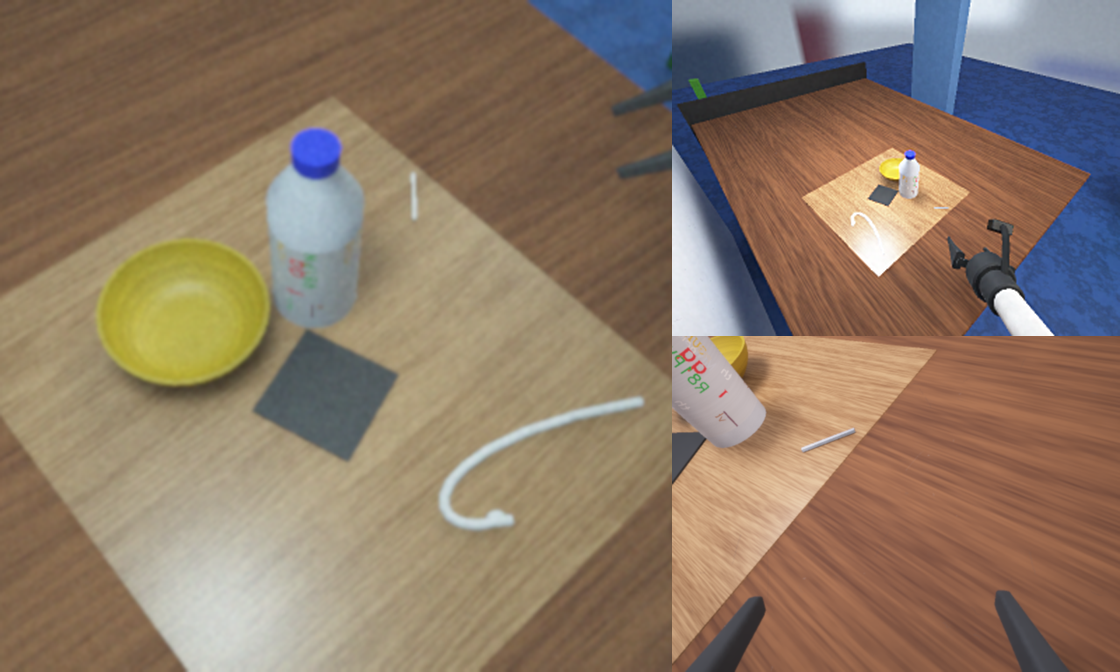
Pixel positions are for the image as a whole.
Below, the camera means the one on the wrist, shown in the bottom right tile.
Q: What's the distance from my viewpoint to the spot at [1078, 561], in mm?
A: Depth: 149mm.
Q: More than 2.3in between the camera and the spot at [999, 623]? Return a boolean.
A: true
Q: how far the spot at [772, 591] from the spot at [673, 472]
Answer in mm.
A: Close to 192mm.
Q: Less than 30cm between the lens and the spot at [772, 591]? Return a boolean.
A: true
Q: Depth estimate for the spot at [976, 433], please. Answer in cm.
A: 21.4cm.
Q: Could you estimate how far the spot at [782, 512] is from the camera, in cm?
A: Roughly 22.4cm.
